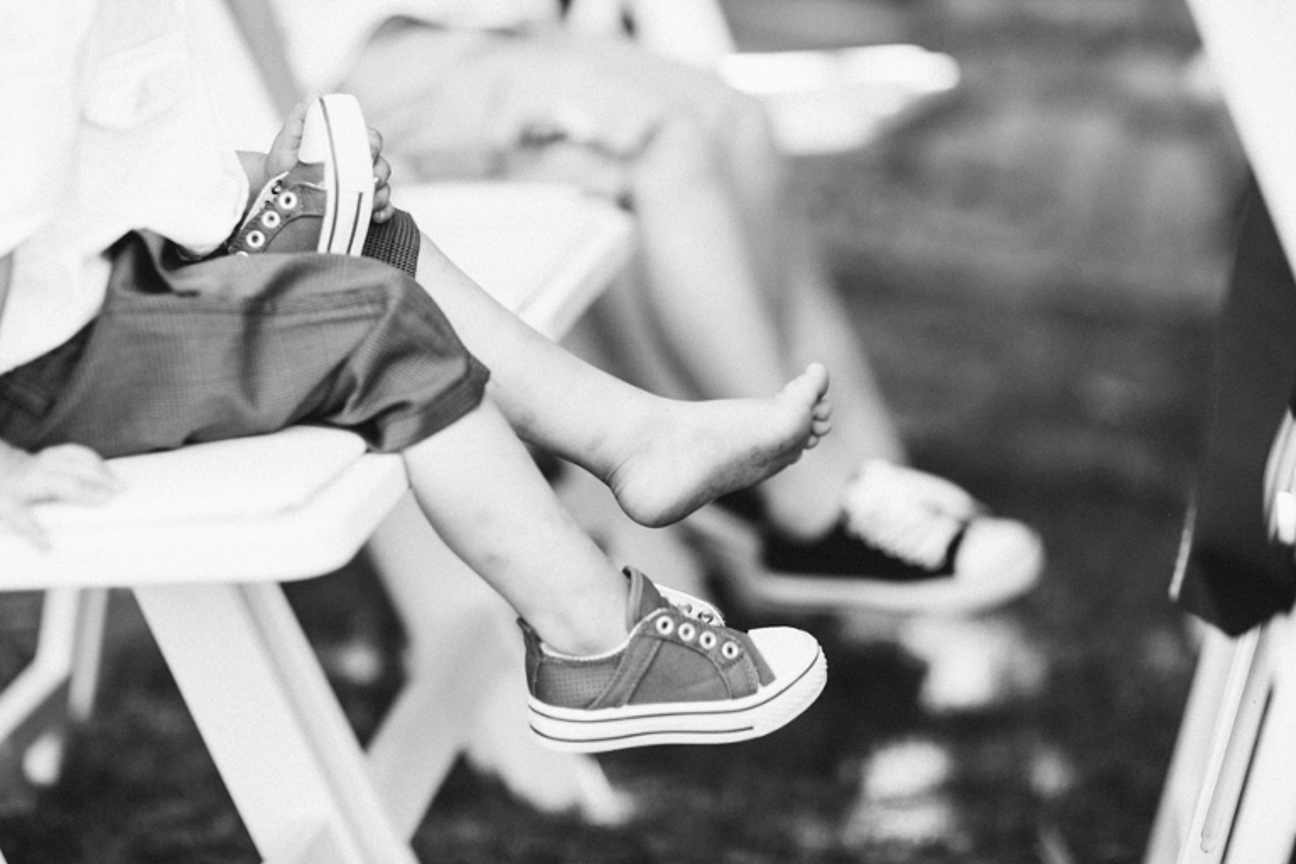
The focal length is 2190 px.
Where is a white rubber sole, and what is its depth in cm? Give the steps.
Location: (861, 591)
Edge pixels: (709, 561), (1023, 594)
Size in the image = √((1023 − 709)² + (594 − 561)²) = 316 px
Real size ≈ 21.6 cm
Depth = focal length × real size / size in the image = 2190 × 21.6 / 316 = 149.7 cm
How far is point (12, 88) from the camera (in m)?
0.822
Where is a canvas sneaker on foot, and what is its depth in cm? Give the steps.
Location: (880, 552)
Edge pixels: (704, 545), (1042, 552)
Size in the image = √((1042 − 704)² + (552 − 545)²) = 338 px
Real size ≈ 22.8 cm
Depth = focal length × real size / size in the image = 2190 × 22.8 / 338 = 147.7 cm
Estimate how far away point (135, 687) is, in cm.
157.0
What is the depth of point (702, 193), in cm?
125.7
